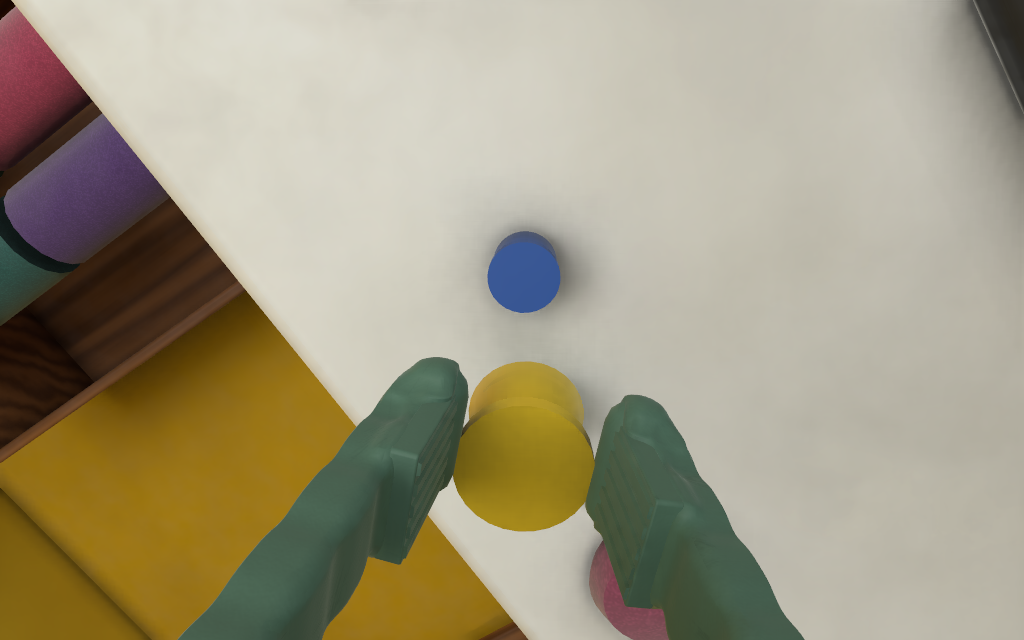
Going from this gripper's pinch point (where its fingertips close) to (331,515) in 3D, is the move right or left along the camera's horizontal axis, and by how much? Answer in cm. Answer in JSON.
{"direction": "left", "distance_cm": 3.3}

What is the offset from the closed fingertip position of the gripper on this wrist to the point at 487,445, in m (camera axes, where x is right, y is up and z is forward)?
(-0.010, -0.001, -0.005)

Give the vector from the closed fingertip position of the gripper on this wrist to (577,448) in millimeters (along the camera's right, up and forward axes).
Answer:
(11, -1, -5)

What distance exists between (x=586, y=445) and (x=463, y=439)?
29 mm

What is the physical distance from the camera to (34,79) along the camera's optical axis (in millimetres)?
748

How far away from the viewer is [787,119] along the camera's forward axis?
341 millimetres

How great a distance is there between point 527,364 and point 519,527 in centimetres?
4.2

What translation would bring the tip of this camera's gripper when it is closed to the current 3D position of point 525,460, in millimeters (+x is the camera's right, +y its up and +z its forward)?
(-1, -4, -4)

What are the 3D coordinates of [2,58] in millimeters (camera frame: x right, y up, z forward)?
(-522, 268, 738)

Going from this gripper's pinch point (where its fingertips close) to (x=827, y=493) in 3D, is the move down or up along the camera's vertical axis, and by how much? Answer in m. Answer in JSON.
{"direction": "down", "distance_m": 0.068}

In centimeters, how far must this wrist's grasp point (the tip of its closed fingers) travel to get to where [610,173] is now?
20.8

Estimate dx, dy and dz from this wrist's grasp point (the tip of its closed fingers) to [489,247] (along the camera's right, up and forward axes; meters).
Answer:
(-0.015, 0.066, 0.191)

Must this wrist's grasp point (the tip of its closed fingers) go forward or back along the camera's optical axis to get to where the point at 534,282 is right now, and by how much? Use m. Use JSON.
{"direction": "forward", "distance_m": 0.161}

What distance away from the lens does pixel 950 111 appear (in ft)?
1.10

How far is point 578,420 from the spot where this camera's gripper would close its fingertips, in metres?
0.02

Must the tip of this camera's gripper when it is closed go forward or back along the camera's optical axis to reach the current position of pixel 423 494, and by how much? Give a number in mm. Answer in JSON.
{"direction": "back", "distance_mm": 30}

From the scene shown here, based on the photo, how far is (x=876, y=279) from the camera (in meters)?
0.36

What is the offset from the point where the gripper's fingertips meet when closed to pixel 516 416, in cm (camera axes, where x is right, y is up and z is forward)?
(-0.3, 0.7, -0.7)

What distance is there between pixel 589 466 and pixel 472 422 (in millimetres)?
30

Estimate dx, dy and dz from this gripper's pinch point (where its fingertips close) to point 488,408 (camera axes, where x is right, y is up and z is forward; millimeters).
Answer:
(-10, 8, -4)
